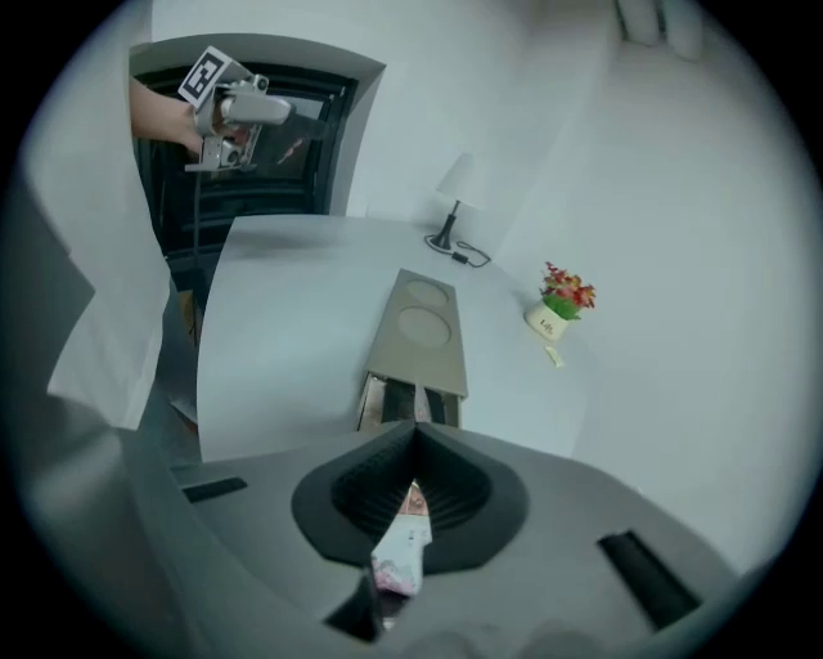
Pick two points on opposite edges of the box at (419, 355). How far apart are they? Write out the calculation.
Actual span ≈ 11.2 cm
Edges: (372, 347), (463, 363)
Span in the image = √((463 − 372)² + (363 − 347)²) = 92 px
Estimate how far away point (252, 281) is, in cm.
31.6
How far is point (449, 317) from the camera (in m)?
0.298
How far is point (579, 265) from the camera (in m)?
0.631
